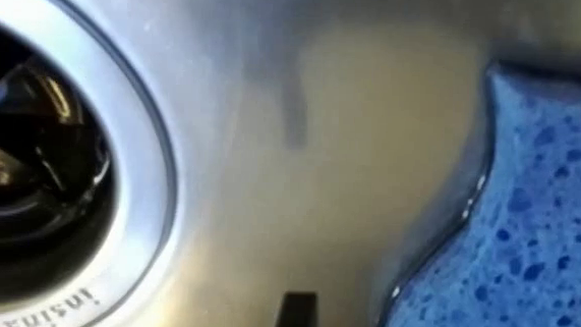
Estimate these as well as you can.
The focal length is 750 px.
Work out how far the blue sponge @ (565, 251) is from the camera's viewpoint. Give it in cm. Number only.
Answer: 18.0
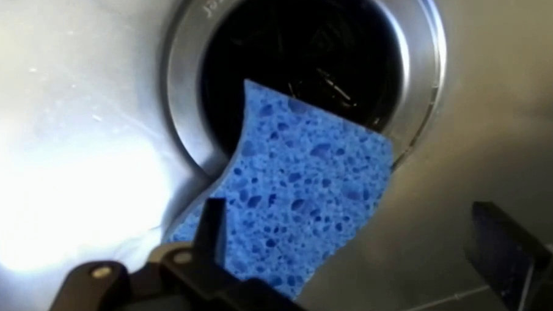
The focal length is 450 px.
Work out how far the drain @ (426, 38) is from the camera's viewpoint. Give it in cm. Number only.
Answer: 19.0
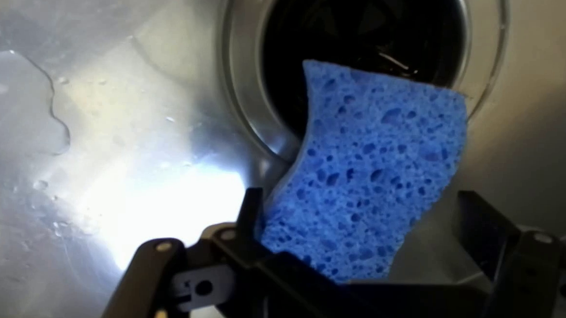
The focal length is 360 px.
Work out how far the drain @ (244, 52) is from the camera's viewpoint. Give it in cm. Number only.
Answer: 14.6
